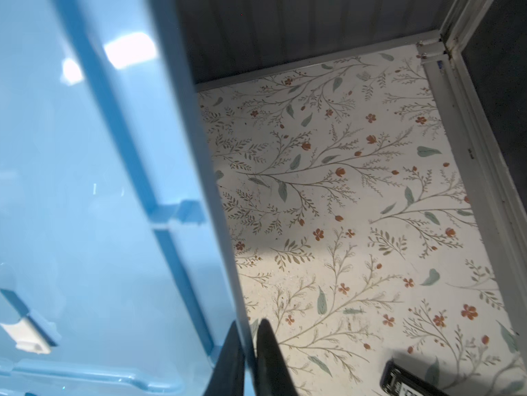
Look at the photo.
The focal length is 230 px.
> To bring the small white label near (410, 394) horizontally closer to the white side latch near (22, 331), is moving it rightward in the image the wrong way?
yes
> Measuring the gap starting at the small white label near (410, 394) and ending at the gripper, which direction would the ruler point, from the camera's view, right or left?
left
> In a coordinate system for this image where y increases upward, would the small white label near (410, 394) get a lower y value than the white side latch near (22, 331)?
yes
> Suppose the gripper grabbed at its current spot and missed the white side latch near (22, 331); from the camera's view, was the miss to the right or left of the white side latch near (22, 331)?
right
